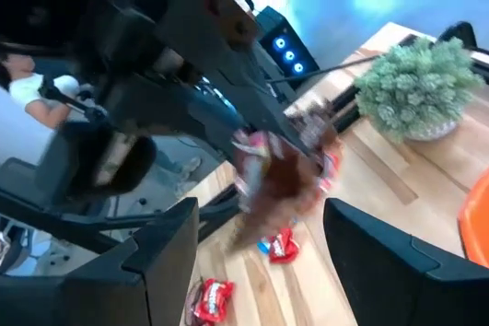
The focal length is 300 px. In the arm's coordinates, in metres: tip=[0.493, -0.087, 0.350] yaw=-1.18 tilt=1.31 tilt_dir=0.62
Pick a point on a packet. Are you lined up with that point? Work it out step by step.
Packet: at (281, 173)
Spot straight below the gripper: (270, 215)
Error right in the image ≈ 0.011 m
Error up in the image ≈ 0.008 m
Image right, in the arm's axes = (cos(yaw), sin(yaw)) = (cos(-1.18), sin(-1.18)) = (0.381, -0.925)
Image up, in the arm's axes = (-sin(yaw), cos(yaw)) = (0.925, 0.381)
Move = error right × image right + error up × image up = 0.011 × (0.381, -0.925) + 0.008 × (0.925, 0.381) = (0.012, -0.007) m
Target = tip + move = (0.493, -0.087) + (0.012, -0.007) = (0.505, -0.094) m
Length of the move = √(0.012² + (-0.007)²) = 0.014 m
Lined up (within 0.02 m)? 0.014 < 0.02, so yes
